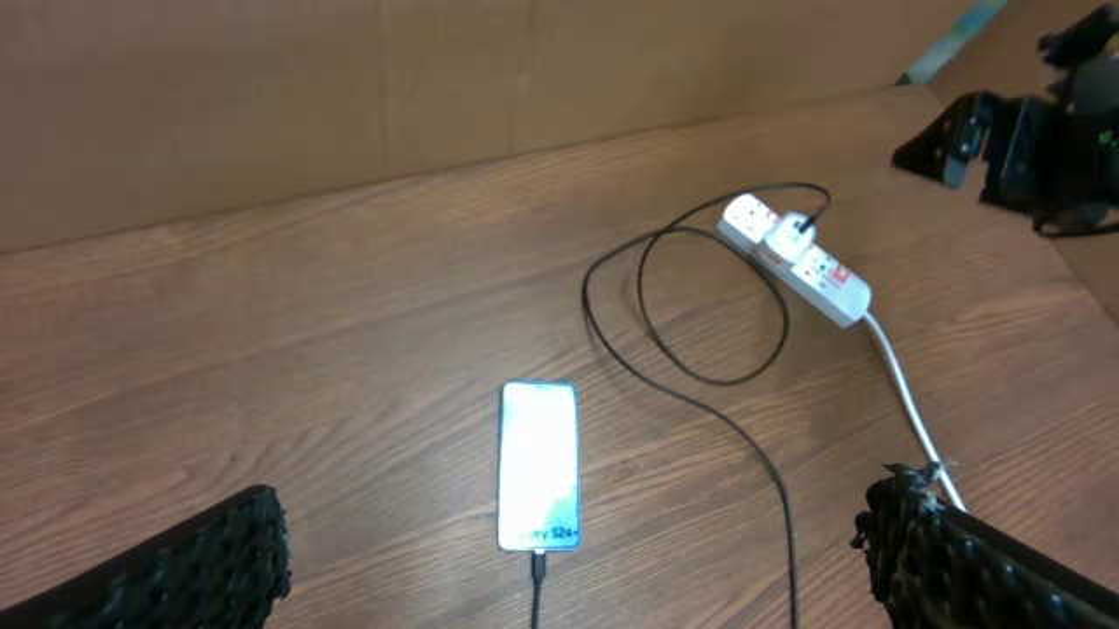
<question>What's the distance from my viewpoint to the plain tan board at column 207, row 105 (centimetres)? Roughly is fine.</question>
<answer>49</answer>
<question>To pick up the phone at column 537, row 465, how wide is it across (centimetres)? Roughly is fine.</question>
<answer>8</answer>
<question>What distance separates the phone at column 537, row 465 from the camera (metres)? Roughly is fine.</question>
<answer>0.55</answer>
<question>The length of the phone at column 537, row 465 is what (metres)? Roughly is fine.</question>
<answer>0.16</answer>
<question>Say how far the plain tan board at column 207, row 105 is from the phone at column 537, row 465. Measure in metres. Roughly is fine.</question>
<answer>0.44</answer>
